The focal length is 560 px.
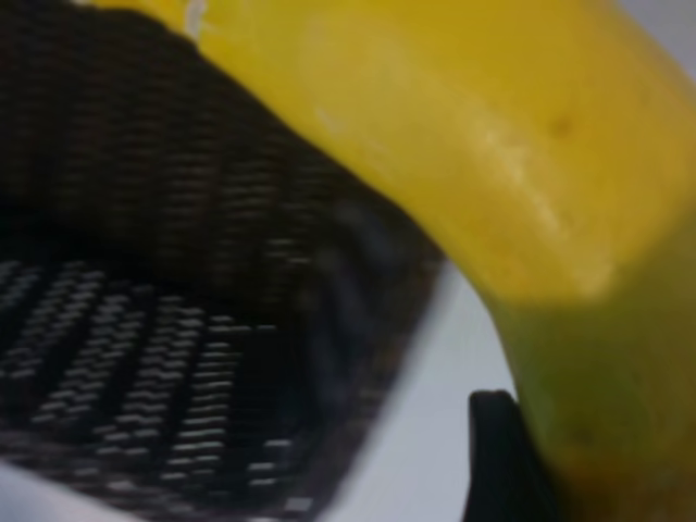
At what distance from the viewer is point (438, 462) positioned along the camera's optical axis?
31.1 centimetres

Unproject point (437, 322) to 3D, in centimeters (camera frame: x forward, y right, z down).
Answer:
(29.5, 4.6, 3.9)

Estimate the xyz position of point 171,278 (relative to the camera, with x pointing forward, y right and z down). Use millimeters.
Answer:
(292, -94, 16)

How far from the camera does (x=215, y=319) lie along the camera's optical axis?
0.297 metres

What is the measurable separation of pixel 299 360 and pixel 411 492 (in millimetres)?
96

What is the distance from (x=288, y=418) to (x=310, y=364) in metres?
0.032

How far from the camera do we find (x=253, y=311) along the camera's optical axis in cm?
29.8

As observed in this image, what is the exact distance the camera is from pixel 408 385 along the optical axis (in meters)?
0.300

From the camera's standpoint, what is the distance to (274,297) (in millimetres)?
296

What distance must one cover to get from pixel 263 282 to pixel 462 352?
0.112 meters

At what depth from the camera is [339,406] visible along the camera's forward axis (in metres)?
0.302

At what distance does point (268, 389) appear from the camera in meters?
0.302

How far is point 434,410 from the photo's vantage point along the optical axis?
30.3 centimetres

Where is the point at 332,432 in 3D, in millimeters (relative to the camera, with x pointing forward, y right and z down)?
(304, -11, 100)

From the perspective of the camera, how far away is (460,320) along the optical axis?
296mm

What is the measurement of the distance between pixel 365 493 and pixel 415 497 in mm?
28

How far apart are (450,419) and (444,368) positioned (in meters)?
0.029
